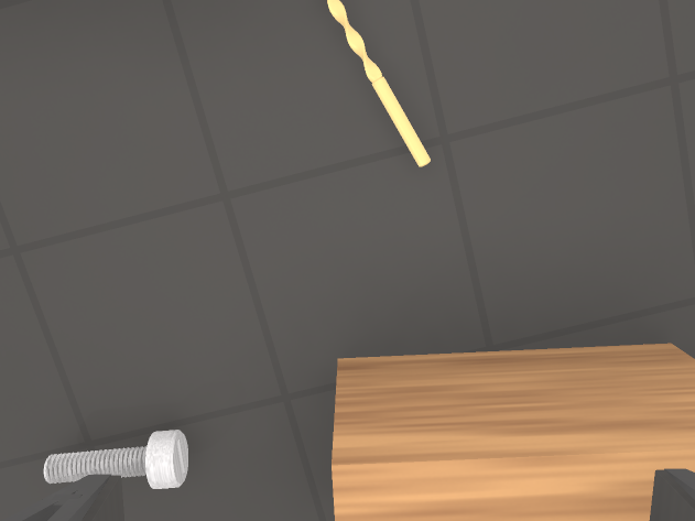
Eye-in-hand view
Question: From the camera's viewpoint, is point (270, 216) closer in than the block seen at (512, 435)?
Answer: No.

Question: Estimate how far from the lens the bolt seen at (127, 462) is. Tell me briefly.
Answer: Roughly 16.4 cm.

Question: What distance separates the block seen at (512, 435) from the bolt seen at (127, 462)? Tell me briefly.
Answer: roughly 10.3 cm

